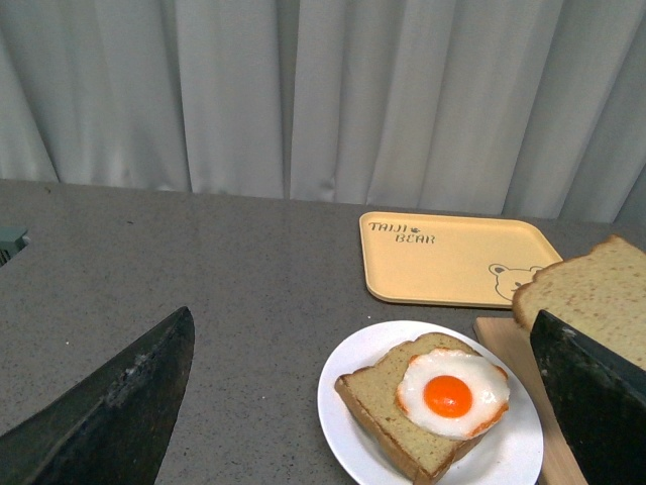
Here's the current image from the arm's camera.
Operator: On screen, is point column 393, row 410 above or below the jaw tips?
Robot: below
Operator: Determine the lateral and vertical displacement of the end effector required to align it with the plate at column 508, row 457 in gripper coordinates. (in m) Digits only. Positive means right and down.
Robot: 0.147, 0.250
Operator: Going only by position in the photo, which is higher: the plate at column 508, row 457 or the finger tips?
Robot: the finger tips
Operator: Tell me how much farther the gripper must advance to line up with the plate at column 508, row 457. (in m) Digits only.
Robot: 0.125
